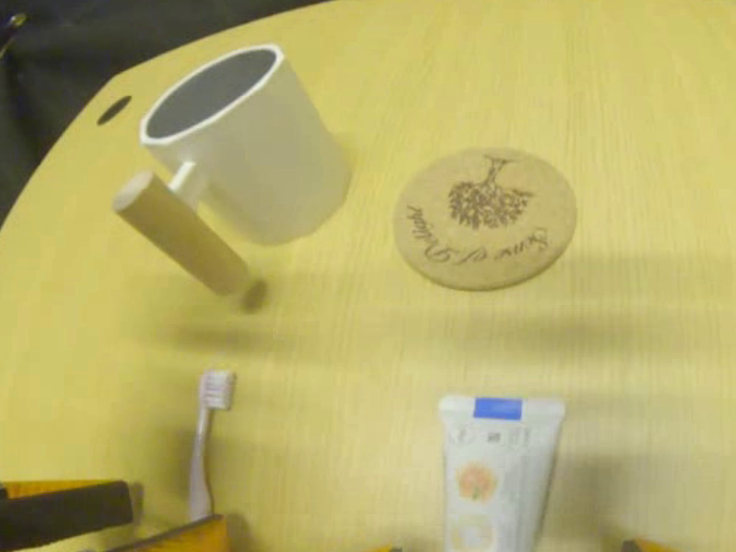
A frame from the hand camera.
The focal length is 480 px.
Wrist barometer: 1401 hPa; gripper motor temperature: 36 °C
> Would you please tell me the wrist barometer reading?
1401 hPa
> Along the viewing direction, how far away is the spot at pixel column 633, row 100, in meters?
0.246
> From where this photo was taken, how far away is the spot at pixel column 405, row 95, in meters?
0.305
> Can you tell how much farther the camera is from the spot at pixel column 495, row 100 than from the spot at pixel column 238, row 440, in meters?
0.066
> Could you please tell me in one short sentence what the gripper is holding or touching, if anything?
The gripper does not appear to be holding or touching anything.
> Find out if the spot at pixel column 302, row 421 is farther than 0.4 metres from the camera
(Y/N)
N
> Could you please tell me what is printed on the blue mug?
The mug is white, with no visible print.
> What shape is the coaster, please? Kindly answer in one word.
Round
